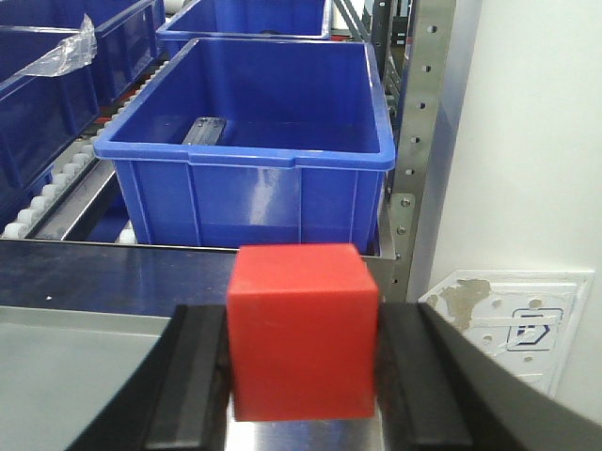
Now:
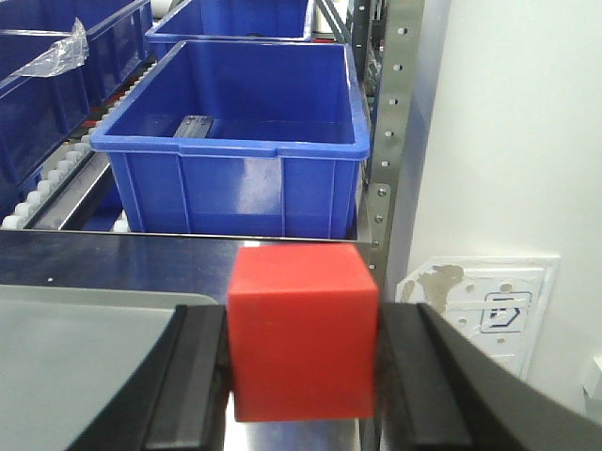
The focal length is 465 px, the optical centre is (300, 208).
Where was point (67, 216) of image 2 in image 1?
[71, 225]
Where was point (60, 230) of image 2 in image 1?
[63, 241]
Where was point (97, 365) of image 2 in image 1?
[94, 401]
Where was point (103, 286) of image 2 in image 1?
[105, 306]
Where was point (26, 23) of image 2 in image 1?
[35, 19]
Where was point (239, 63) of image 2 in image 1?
[254, 62]
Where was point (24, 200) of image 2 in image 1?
[28, 206]
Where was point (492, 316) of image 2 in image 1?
[519, 333]
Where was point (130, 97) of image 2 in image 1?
[139, 98]
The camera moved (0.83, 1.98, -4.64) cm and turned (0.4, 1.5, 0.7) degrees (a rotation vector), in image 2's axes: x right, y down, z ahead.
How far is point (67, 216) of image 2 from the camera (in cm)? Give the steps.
Same point in image 1: (71, 225)
Lens distortion: small
Corrected for the turn = (71, 225) rotated by (-0.4, -1.5, -0.7) degrees = (56, 231)
Disparity in y = 231 - 216 = 15 px
Pixels from centre = 231 - 208 = 23 px
Depth = (focal length * move down - pixels from centre * move ahead) / disparity = (465 * 1.98 - 23 * (-4.64)) / 15 = (920.7 - (-106.72)) / 15 = 1027.42 / 15 = 68.5 cm
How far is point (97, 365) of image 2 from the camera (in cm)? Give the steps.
Same point in image 1: (94, 401)
Lens distortion: small
Corrected for the turn = (94, 401) rotated by (-0.4, -1.5, -0.7) degrees = (81, 410)
Disparity in y = 410 - 365 = 45 px
Pixels from centre = 410 - 208 = 202 px
Depth = (focal length * move down - pixels from centre * move ahead) / disparity = (465 * 1.98 - 202 * (-4.64)) / 45 = (920.7 - (-937.28)) / 45 = 1857.98 / 45 = 41.3 cm
